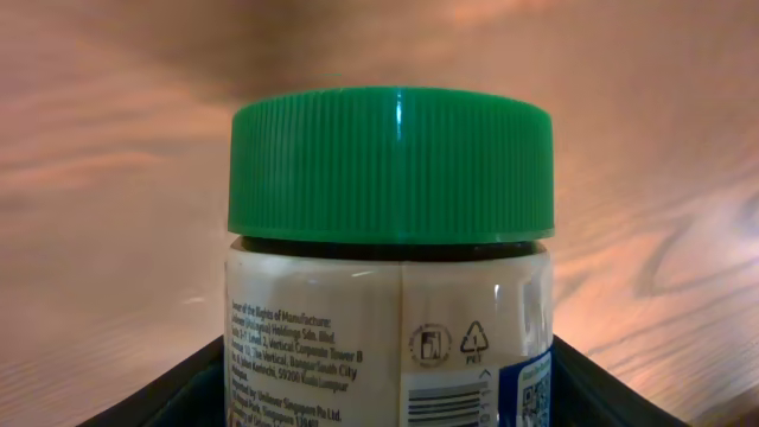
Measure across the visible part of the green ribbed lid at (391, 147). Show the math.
Physical span ~ 2.4 cm
Endpoints: (391, 87), (391, 242)
Span in pixels = 242 - 87 = 155 px
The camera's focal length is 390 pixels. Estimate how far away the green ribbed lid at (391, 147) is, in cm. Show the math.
Distance = focal length * physical span / span in pixels = 390 * 2.4 / 155 = 6.0 cm
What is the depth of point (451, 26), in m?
0.224
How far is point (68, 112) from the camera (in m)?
0.200
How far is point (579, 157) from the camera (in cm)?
25.2
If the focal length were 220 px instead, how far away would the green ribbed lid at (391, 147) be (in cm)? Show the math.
Distance = focal length * physical span / span in pixels = 220 * 2.4 / 155 = 3.4 cm
